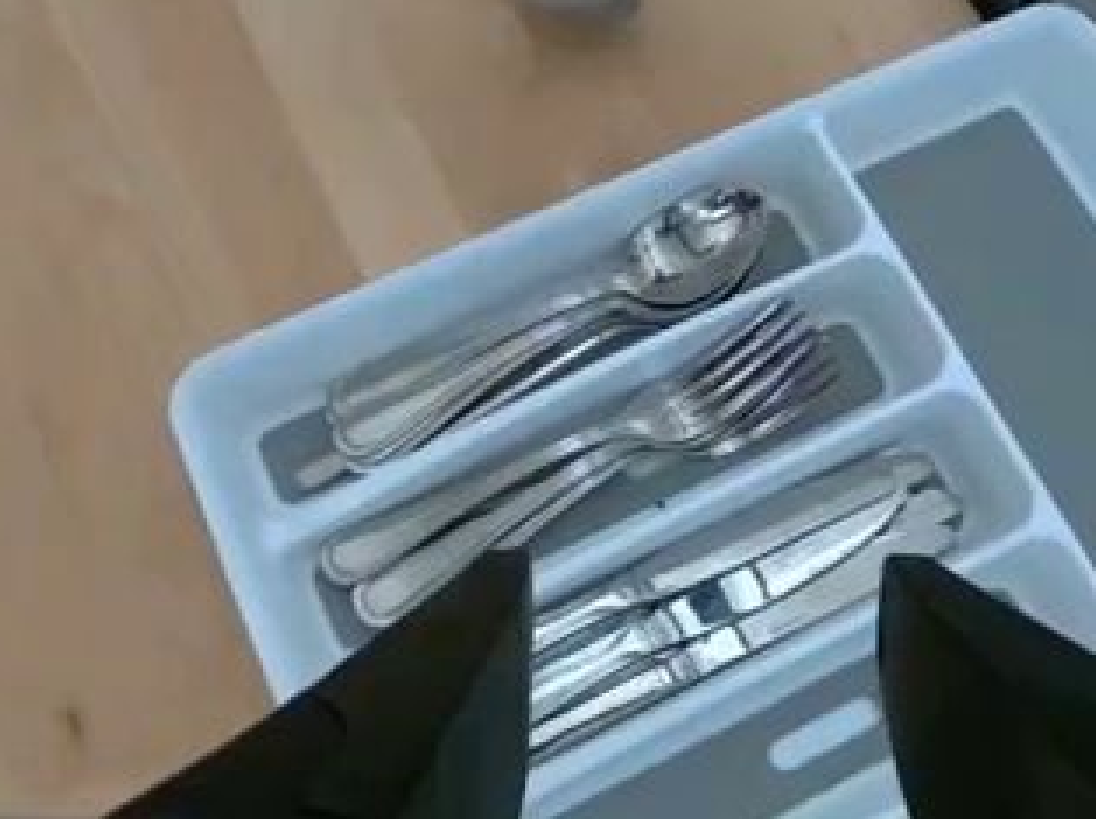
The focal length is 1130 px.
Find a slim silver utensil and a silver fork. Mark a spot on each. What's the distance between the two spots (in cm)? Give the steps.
Slim silver utensil: at (369, 547), depth ≈ 41.6 cm
Silver fork: at (726, 411), depth ≈ 42.3 cm
Difference in the image plane ≈ 14.1 cm
Depth difference = 42.3 - 41.6 = 0.7 cm
Distance = sqrt(difference in the image plane^2 + depth difference^2) = sqrt(14.1^2 + 0.7^2) = 14.1 cm
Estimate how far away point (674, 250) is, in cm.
42.6
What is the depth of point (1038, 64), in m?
0.47
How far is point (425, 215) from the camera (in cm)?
47.0
